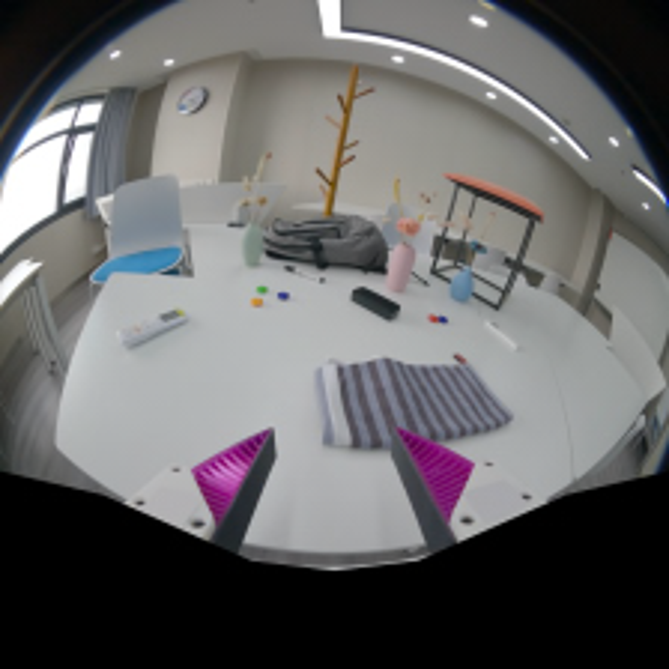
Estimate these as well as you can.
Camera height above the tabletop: 31.3 centimeters
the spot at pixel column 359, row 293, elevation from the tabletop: 3.0 centimeters
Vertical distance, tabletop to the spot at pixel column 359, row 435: 1.7 centimeters
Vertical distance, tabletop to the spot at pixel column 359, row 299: 1.9 centimeters
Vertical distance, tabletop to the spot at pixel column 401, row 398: 2.0 centimeters
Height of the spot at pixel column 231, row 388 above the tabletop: 0.0 centimeters
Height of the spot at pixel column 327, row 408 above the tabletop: 1.7 centimeters
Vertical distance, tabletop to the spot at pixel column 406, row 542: 0.0 centimeters
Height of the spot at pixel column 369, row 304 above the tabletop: 1.9 centimeters
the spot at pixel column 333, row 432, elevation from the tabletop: 1.9 centimeters
